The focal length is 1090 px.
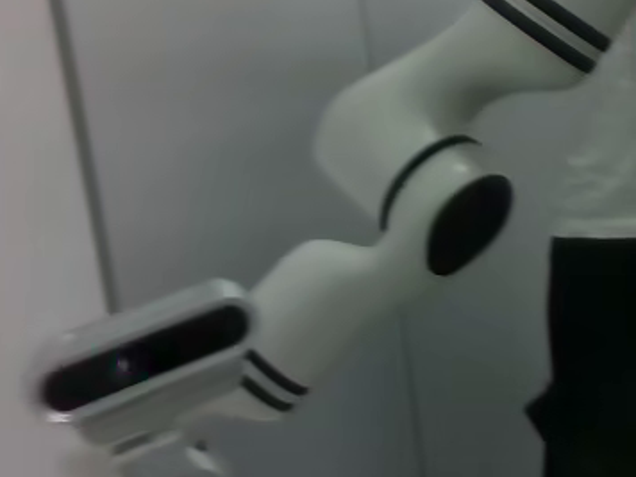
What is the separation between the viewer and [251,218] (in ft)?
4.874

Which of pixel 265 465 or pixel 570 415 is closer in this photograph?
pixel 570 415

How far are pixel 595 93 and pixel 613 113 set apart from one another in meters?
0.031

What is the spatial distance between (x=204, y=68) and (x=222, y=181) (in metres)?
0.151

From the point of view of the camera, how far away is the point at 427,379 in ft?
5.246

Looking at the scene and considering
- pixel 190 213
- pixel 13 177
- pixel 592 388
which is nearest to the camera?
pixel 13 177

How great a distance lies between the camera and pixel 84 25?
1.402 metres

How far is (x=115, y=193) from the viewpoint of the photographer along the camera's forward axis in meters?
1.427

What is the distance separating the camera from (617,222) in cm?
109.9

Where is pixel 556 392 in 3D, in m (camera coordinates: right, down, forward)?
(0.264, 0.170, 1.191)

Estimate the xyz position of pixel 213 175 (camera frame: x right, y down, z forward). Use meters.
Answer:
(-0.139, -0.084, 1.467)

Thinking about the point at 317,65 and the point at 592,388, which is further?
the point at 317,65

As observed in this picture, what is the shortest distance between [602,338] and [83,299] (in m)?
0.563

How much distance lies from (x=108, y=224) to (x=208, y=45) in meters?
0.270

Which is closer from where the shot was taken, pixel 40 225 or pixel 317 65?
pixel 40 225

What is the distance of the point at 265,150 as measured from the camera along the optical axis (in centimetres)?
149.0

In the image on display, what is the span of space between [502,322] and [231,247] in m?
0.439

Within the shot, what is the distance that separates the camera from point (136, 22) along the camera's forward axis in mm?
1422

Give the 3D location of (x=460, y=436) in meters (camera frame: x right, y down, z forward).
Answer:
(0.213, 0.298, 1.623)

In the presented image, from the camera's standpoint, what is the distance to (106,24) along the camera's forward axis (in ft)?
4.627

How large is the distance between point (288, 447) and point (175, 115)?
1.592ft

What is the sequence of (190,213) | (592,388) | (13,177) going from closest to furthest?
(13,177) < (592,388) < (190,213)

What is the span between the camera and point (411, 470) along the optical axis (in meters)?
1.602
